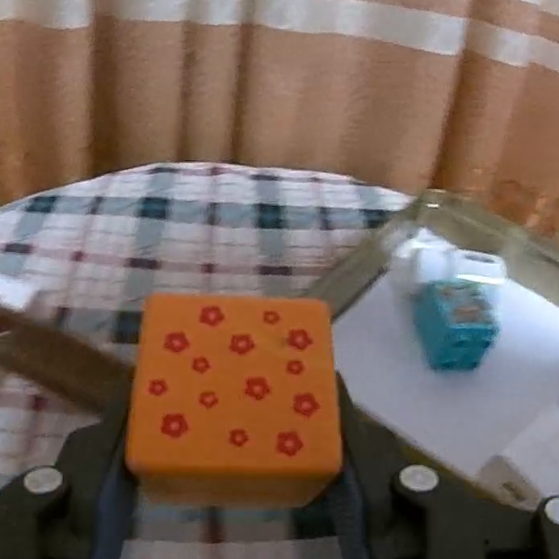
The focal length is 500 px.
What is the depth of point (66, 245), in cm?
30.3
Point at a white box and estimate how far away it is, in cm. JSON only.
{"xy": [547, 455], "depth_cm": 17.3}
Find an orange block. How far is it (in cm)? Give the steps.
Pixel: (233, 418)
Edges: (132, 397), (337, 404)
Size in pixels = √((337 - 132)² + (404 - 397)²) = 205 px
True size ≈ 3.9 cm
Distance from the camera = focal length × true size / size in pixels = 500 × 3.9 / 205 = 9.5 cm
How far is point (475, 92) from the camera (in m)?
0.418
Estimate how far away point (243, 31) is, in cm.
37.7
